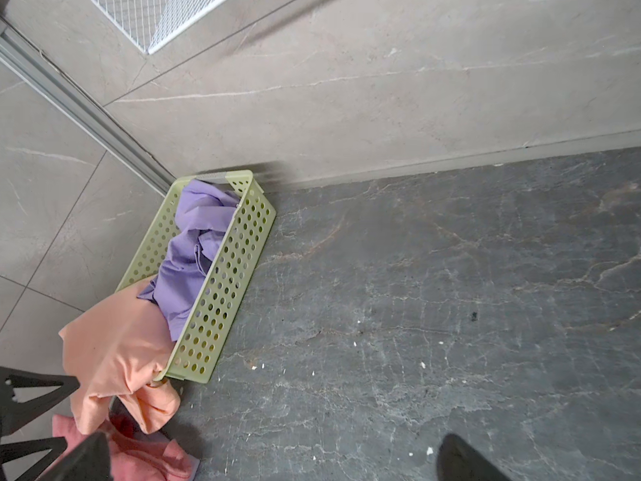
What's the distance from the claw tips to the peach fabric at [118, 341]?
approx. 366 mm

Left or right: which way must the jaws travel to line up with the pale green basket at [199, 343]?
left

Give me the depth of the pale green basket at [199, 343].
approx. 426 mm

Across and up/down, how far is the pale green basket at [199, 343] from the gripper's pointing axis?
93 mm to the left / 194 mm down

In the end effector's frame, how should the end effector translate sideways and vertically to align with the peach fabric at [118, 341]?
188 mm to the left / 178 mm down

